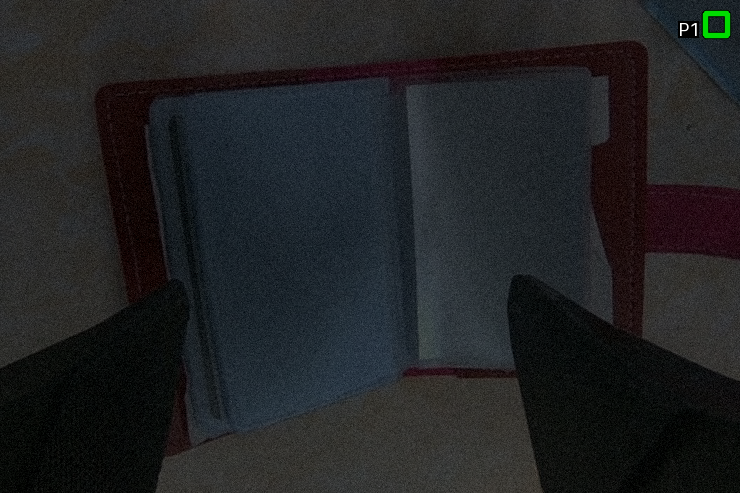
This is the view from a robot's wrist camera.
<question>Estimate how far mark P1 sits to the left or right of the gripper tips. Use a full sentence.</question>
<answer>Compared with the fingertips, mark P1 sits off to the side by 137 millimetres to the right.</answer>
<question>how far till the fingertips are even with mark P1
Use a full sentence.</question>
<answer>For the fingertips to be even with mark P1, the arm must advance 118 millimetres.</answer>
